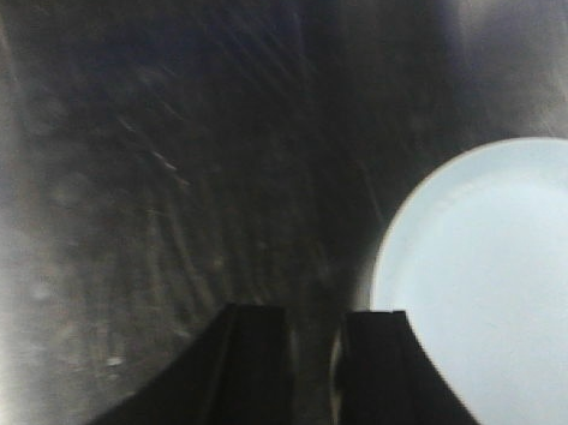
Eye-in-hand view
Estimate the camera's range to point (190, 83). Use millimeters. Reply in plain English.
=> The range from the camera to point (190, 83) is 305mm.
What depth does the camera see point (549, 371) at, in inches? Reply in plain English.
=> The z-distance from the camera to point (549, 371) is 10.4in.
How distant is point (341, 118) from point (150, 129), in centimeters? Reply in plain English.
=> Point (150, 129) and point (341, 118) are 9.6cm apart.
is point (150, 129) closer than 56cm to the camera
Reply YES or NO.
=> YES
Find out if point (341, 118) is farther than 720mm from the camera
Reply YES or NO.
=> NO
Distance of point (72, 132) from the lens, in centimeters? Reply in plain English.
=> Point (72, 132) has a depth from the camera of 28.9cm.
